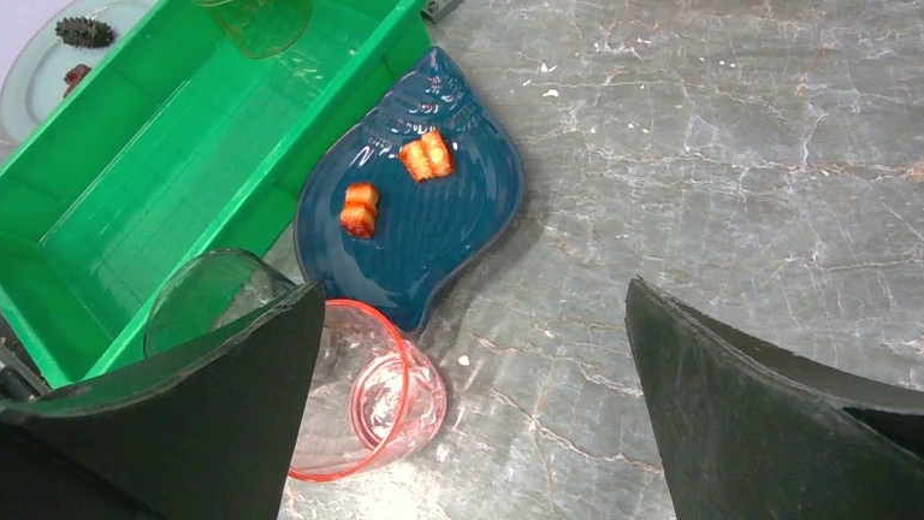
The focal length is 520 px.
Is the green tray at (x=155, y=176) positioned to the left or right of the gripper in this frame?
left
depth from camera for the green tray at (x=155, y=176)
46.5cm
